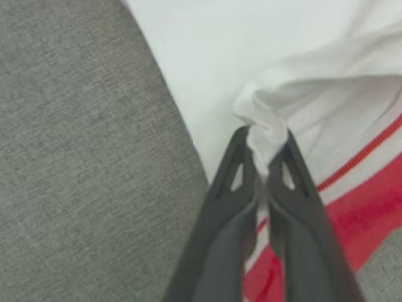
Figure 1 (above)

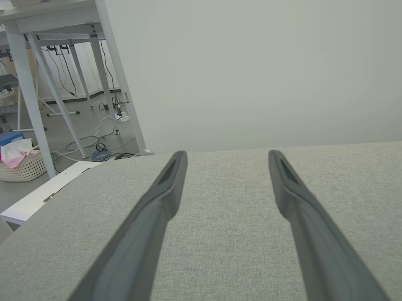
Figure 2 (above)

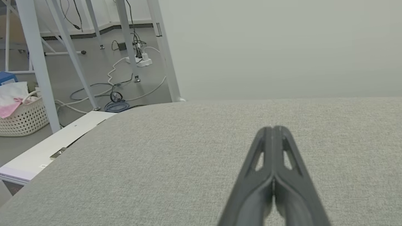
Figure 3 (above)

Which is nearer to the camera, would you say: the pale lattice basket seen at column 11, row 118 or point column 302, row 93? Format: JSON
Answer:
{"estimate": "point column 302, row 93"}
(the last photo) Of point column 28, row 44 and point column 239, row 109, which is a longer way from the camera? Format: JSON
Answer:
{"estimate": "point column 28, row 44"}
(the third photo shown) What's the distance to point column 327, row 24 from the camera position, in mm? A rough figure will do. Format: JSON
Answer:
{"estimate_mm": 597}
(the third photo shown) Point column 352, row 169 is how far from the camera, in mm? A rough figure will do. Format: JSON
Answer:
{"estimate_mm": 271}
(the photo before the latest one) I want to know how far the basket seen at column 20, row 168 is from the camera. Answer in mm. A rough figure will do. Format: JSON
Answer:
{"estimate_mm": 1185}
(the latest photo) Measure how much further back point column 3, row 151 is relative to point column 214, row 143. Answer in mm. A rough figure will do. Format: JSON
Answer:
{"estimate_mm": 980}
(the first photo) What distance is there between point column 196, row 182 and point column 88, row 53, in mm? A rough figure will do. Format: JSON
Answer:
{"estimate_mm": 65}
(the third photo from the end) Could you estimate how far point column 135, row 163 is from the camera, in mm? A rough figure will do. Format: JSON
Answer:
{"estimate_mm": 160}
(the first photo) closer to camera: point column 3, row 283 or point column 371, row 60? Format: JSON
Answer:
{"estimate": "point column 371, row 60"}
